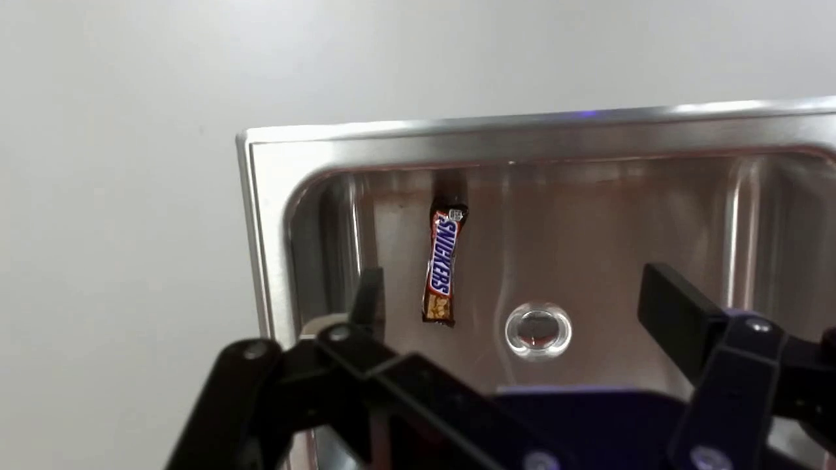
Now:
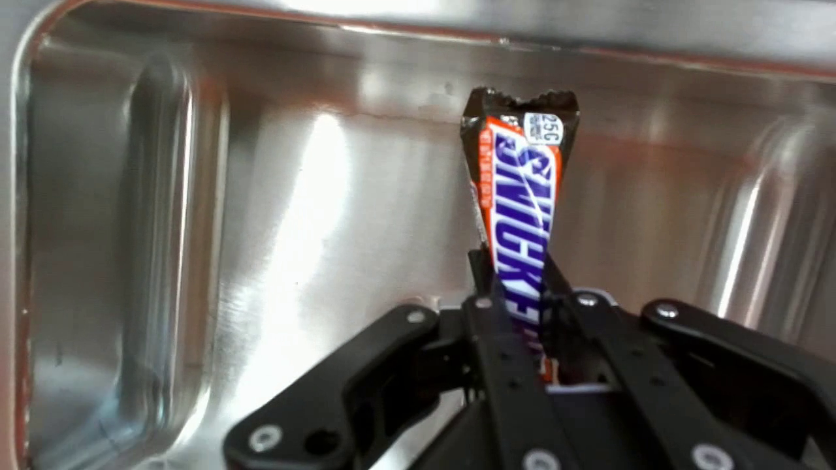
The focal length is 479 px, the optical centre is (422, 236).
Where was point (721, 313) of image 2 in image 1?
[730, 270]
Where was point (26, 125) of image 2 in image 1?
[293, 259]
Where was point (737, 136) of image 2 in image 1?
[719, 160]
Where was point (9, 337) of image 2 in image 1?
hidden
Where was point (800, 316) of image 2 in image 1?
[778, 264]
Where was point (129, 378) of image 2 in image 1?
hidden
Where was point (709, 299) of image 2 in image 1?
[721, 262]
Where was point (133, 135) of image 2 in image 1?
[325, 241]
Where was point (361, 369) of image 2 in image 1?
on the gripper
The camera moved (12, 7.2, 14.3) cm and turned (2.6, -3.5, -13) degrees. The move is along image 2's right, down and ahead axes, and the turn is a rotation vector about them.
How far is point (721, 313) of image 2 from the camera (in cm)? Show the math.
Match in image 1: (730, 270)
Lens distortion: small
With the camera's turn undone = (730, 270) rotated by (-2.6, 3.5, 13) degrees = (756, 369)
Shift in y = 369 - 313 = 56 px
Pixels from centre = 369 - 236 = 133 px
Depth = (focal length * move down - pixels from centre * move ahead) / shift = (479 * 7.2 - 133 * 14.3) / 56 = (3448.8 - 1901.9) / 56 = 1546.9 / 56 = 27.6 cm
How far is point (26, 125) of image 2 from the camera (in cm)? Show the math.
Match in image 1: (293, 259)
Lens distortion: small
With the camera's turn undone = (293, 259) rotated by (-2.6, 3.5, 13) degrees = (319, 254)
Shift in x = 319 - 26 = 293 px
Pixels from centre = 319 - 422 = -103 px
Depth = (focal length * move right - pixels from centre * move ahead) / shift = (479 * 12 - (-103) * 14.3) / 293 = (5748 - (-1472.9)) / 293 = 7220.9 / 293 = 24.6 cm
